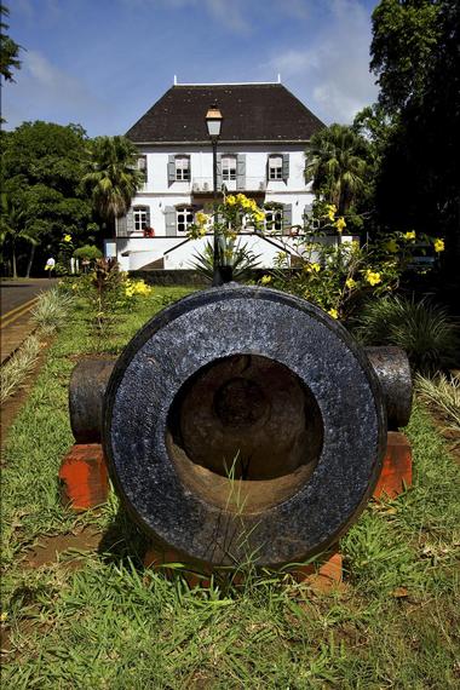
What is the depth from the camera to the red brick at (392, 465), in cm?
321.3
